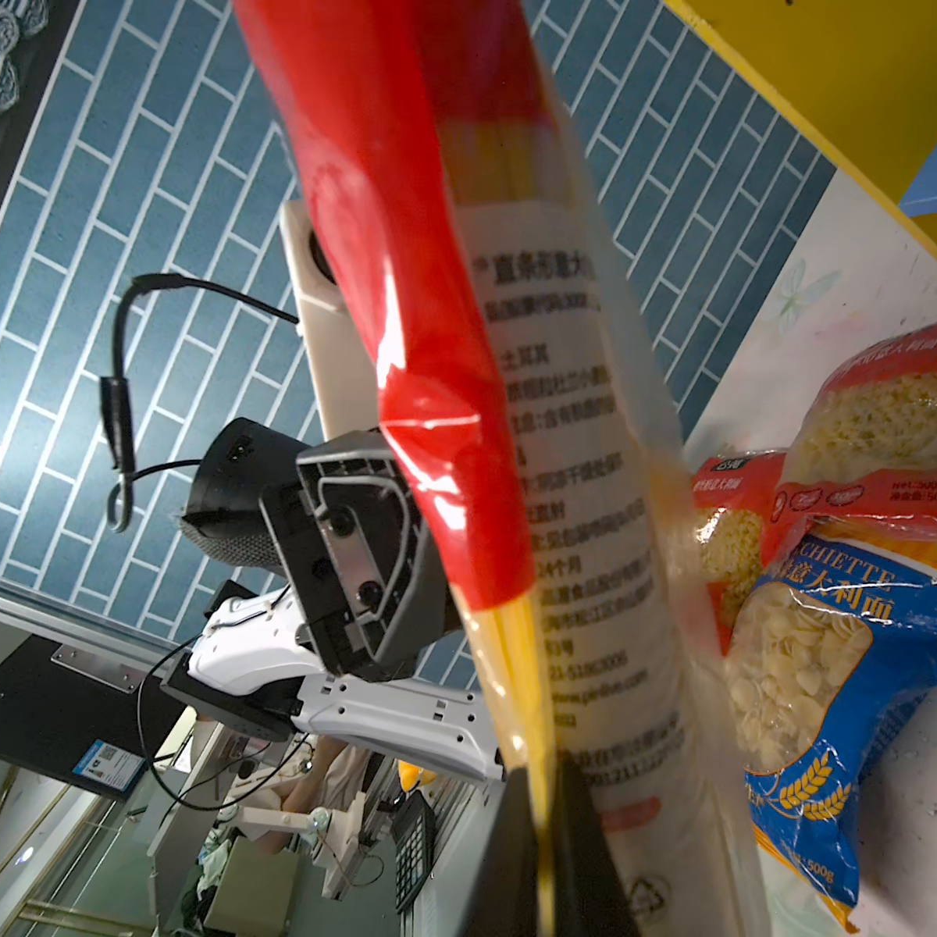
Query: Quick one: lateral offset from the jaws to the red spaghetti pack located at (924, 411)?
Result: Right by 10.5 inches
Query: How far forward is the red spaghetti pack located at (924, 411), measured from the fingertips along where the gripper points?
Result: 10.9 inches
